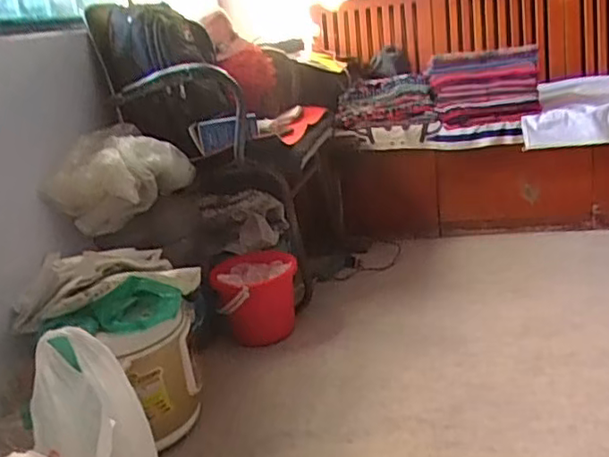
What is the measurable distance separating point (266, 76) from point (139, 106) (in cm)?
49.8

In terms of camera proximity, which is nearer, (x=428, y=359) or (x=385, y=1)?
(x=428, y=359)

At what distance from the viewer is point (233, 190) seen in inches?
66.02

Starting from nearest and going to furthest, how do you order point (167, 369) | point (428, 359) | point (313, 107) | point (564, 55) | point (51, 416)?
point (51, 416), point (167, 369), point (428, 359), point (313, 107), point (564, 55)

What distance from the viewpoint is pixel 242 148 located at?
1500 millimetres

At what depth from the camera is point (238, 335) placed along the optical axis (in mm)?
1553

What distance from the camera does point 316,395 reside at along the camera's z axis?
1297 millimetres

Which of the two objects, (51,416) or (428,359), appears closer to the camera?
(51,416)

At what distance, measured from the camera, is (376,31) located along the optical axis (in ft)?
7.566

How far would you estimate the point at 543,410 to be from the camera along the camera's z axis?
3.896 feet

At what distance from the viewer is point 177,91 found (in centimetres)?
151.9

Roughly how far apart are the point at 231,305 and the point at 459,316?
0.561 metres

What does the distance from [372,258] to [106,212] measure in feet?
2.883

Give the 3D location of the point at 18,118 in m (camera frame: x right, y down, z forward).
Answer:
(-0.593, -0.228, 1.298)

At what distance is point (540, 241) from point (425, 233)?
0.359 meters

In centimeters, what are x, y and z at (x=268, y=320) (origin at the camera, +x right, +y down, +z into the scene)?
(-8.8, 22.6, 153.6)

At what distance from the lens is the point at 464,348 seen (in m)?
1.412

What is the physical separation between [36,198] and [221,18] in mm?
878

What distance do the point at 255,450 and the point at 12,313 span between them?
1.786ft

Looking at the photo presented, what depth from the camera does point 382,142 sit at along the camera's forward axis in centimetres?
199.1

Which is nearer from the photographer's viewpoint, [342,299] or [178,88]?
[178,88]

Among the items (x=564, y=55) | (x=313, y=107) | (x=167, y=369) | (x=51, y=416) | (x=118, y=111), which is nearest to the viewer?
(x=51, y=416)

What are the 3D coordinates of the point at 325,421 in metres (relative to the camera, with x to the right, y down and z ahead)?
(0.041, 0.383, 1.244)
